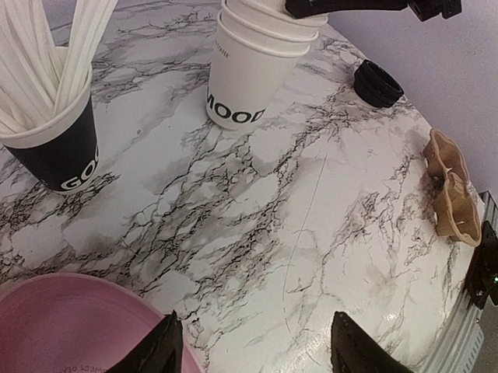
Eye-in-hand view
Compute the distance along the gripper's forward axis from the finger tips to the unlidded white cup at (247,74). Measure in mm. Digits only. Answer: 170
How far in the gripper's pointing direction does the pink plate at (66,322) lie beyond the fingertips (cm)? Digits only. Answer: 3.4
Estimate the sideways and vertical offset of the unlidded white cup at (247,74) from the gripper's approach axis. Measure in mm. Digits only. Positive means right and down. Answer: [-7, -91]
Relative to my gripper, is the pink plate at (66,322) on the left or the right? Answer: left
